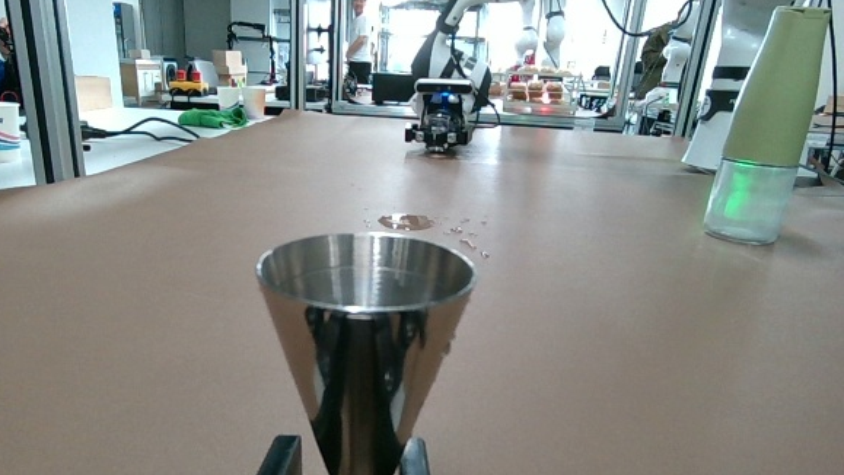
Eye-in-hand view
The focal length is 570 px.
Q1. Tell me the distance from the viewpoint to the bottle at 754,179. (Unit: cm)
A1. 58.3 cm

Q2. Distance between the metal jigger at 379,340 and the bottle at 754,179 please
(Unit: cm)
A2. 62.6 cm

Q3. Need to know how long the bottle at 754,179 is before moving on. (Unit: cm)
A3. 23.0 cm

